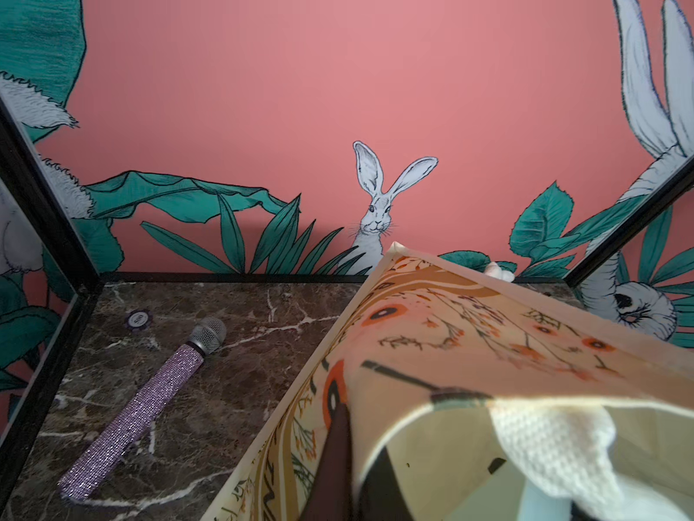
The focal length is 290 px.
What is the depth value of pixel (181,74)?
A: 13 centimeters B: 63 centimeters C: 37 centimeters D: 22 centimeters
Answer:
C: 37 centimeters
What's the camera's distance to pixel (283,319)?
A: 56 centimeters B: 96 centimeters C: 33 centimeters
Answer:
A: 56 centimeters
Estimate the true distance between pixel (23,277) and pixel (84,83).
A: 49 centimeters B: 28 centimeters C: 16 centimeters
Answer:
B: 28 centimeters
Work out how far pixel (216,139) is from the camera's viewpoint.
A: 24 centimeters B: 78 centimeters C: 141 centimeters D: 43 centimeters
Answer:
D: 43 centimeters
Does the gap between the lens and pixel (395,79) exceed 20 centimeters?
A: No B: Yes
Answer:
B: Yes
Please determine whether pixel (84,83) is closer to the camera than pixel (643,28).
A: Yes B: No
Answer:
A: Yes
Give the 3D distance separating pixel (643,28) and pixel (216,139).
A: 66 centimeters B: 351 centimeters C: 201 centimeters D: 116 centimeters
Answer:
A: 66 centimeters
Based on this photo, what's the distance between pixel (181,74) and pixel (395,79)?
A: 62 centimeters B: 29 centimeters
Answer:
B: 29 centimeters
